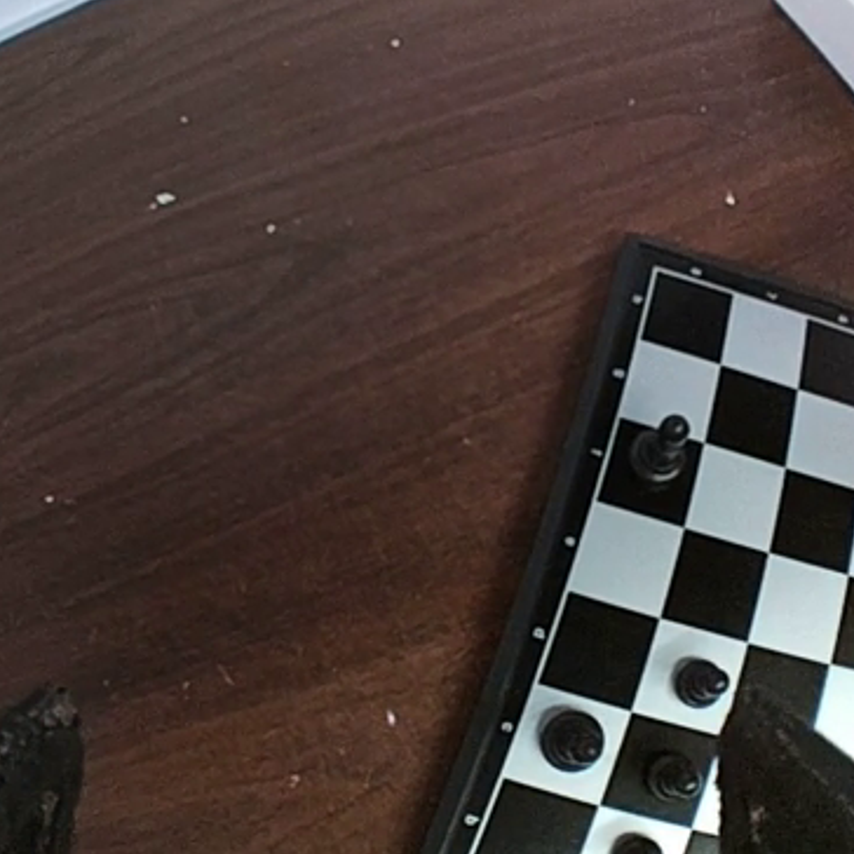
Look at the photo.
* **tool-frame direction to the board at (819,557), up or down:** down
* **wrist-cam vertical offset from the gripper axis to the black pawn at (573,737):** 114 millimetres down
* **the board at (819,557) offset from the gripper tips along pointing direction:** 122 millimetres
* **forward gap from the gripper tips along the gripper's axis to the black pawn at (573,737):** 83 millimetres
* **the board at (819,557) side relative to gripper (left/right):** right
